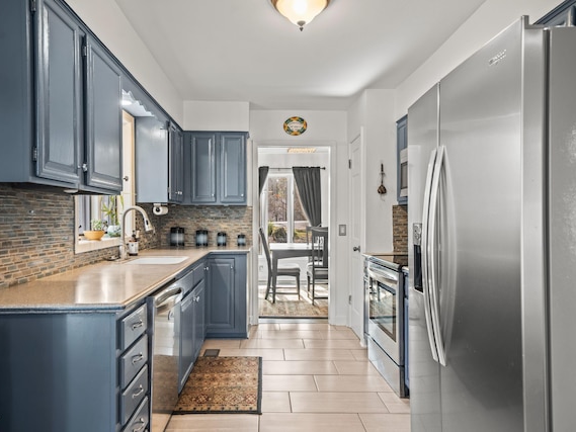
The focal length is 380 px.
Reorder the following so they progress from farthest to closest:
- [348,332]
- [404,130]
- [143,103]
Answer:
[348,332]
[404,130]
[143,103]

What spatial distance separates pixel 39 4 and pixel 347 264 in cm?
372

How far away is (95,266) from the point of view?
2.50 meters

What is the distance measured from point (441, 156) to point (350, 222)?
2.94 meters

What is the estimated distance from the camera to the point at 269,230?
709 cm

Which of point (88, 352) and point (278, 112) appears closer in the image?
point (88, 352)

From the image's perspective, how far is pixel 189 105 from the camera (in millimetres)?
4179

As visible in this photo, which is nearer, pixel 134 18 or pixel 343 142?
pixel 134 18

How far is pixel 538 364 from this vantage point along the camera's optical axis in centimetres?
108

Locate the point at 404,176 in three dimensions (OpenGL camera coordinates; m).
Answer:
(1.04, 0.35, -3.43)

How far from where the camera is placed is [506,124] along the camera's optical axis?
114 centimetres

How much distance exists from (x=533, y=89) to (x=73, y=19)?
1851 mm

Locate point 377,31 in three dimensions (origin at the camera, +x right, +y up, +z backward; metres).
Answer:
(0.61, 1.25, -2.59)

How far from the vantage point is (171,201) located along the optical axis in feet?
11.9

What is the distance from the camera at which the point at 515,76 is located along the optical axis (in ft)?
3.66

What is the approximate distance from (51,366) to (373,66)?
9.93 feet

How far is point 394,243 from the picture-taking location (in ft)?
12.3

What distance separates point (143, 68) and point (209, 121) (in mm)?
1450

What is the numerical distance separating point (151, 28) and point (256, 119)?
6.73 feet

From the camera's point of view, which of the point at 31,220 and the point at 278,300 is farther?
the point at 278,300

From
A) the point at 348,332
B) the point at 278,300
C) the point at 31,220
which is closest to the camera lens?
the point at 31,220

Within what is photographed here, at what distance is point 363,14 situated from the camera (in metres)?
2.36

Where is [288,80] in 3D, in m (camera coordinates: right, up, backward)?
(0.00, 1.26, -3.51)
